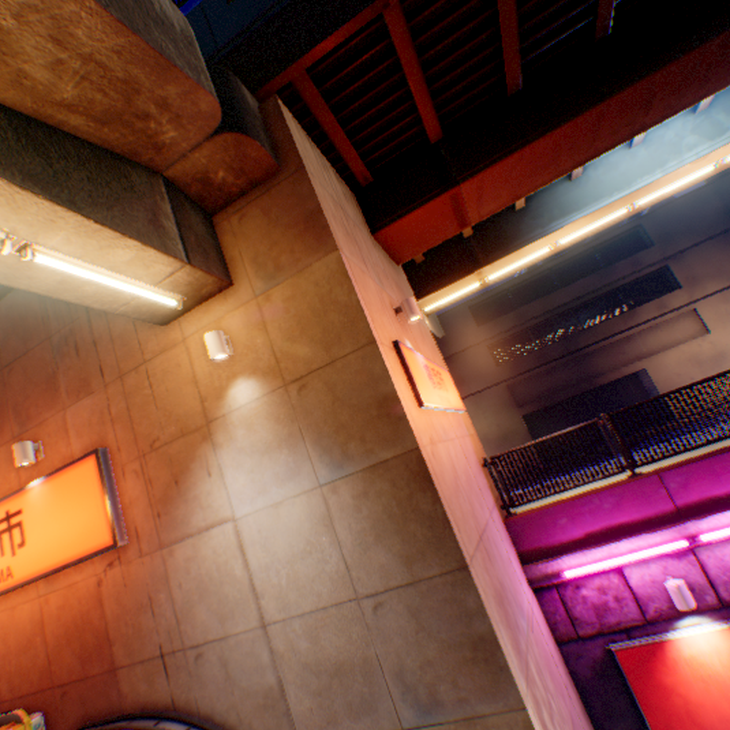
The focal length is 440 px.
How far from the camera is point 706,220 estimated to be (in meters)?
26.5

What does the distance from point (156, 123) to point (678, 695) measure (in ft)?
39.3

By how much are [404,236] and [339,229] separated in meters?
4.00

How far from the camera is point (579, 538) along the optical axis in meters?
8.61

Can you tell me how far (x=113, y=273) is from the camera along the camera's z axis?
18.0 feet

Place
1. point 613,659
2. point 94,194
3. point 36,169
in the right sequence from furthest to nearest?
1. point 613,659
2. point 94,194
3. point 36,169

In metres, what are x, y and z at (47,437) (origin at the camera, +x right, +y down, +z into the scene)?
(-6.04, 1.37, 7.99)

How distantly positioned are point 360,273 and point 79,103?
4088mm

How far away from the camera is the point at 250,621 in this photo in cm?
610

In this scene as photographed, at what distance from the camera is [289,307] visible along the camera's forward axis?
6.48 meters

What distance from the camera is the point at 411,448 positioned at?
5615mm

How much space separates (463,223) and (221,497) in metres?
8.56

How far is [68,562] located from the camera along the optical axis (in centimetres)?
716

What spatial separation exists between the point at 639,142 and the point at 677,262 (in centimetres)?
1699

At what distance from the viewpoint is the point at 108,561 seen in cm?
712

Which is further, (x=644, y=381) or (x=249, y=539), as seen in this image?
(x=644, y=381)

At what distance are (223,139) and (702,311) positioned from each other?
29153mm

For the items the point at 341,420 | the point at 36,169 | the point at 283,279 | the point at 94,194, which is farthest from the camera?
the point at 283,279

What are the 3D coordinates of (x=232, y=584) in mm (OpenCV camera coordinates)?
(-1943, 3206, 6265)

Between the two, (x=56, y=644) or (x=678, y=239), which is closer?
(x=56, y=644)

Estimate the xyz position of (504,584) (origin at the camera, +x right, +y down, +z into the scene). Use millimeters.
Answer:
(2055, 3275, 6593)

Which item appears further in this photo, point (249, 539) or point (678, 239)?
point (678, 239)

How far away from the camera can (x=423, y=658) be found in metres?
5.26
